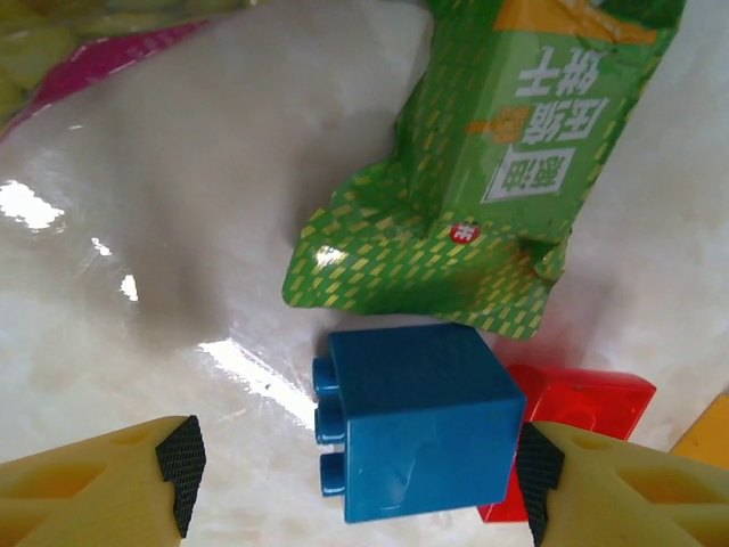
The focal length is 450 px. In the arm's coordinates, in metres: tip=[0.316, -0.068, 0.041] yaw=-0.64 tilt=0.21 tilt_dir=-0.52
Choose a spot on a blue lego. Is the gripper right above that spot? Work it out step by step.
Blue lego: pixel (416, 416)
Spot straight below the gripper: (360, 440)
Offset right in the picture ≈ 0.011 m
Offset up in the picture ≈ 0.007 m
Picture right, in the arm's axes = (cos(yaw), sin(yaw)) = (cos(-0.64), sin(-0.64)) = (0.802, -0.597)
Picture up, in the arm's axes = (-sin(yaw), cos(yaw)) = (0.597, 0.802)
Move = offset right * picture right + offset up * picture up = 0.011 * (0.802, -0.597) + 0.007 * (0.597, 0.802) = (0.013, -0.001) m
New position = tip + move = (0.316, -0.068) + (0.013, -0.001) = (0.329, -0.069) m
Distance to move = sqrt(0.013^2 + (-0.001)^2) = 0.013 m
Lined up (within 0.02 m)? 0.013 < 0.02, so yes
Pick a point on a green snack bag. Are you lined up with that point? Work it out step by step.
Green snack bag: pixel (490, 171)
Spot straight below the gripper: (360, 440)
Offset right in the picture ≈ 0.025 m
Offset up in the picture ≈ 0.054 m
Picture right, in the arm's axes = (cos(yaw), sin(yaw)) = (cos(-0.64), sin(-0.64)) = (0.802, -0.597)
Picture up, in the arm's axes = (-sin(yaw), cos(yaw)) = (0.597, 0.802)
Move = offset right * picture right + offset up * picture up = 0.025 * (0.802, -0.597) + 0.054 * (0.597, 0.802) = (0.052, 0.028) m
New position = tip + move = (0.316, -0.068) + (0.052, 0.028) = (0.368, -0.040) m
Distance to move = sqrt(0.052^2 + 0.028^2) = 0.059 m
Lined up (within 0.02 m)? 0.059 >= 0.02, so no
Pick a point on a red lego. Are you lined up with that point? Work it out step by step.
Red lego: pixel (581, 410)
Spot straight below the gripper: (360, 440)
Offset right in the picture ≈ 0.056 m
Offset up in the picture ≈ -0.005 m, ignoring height (the point only appears above the landing spot because of the viewpoint)
Picture right, in the arm's axes = (cos(yaw), sin(yaw)) = (cos(-0.64), sin(-0.64)) = (0.802, -0.597)
Picture up, in the arm's axes = (-sin(yaw), cos(yaw)) = (0.597, 0.802)
Move = offset right * picture right + offset up * picture up = 0.056 * (0.802, -0.597) + (-0.005) * (0.597, 0.802) = (0.042, -0.037) m
New position = tip + move = (0.316, -0.068) + (0.042, -0.037) = (0.358, -0.105) m
Distance to move = sqrt(0.042^2 + (-0.037)^2) = 0.056 m
Lined up (within 0.02 m)? 0.056 >= 0.02, so no
